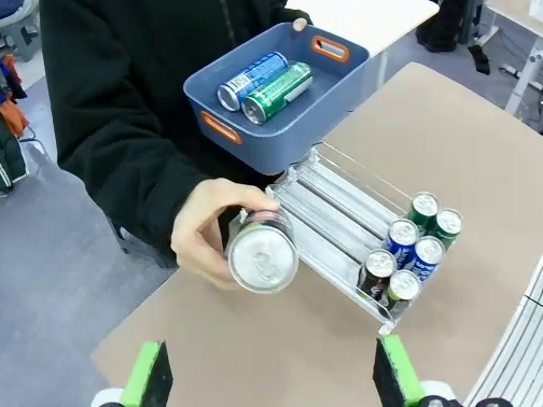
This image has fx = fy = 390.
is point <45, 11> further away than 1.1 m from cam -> Nope.
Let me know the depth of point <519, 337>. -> 0.758 m.
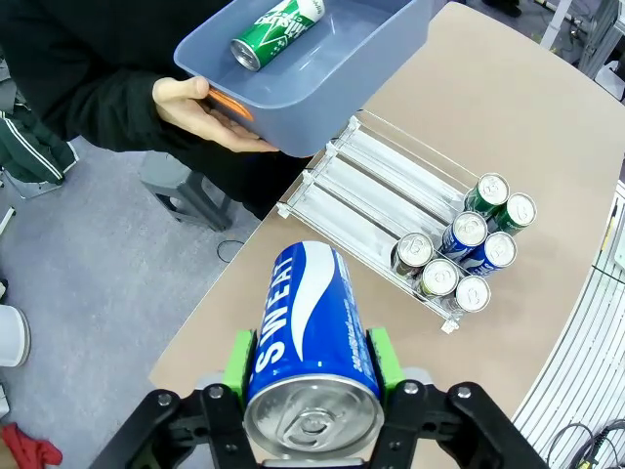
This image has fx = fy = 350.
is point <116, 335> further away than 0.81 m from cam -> Yep.
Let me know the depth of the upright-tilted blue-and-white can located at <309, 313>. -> 0.134 m.
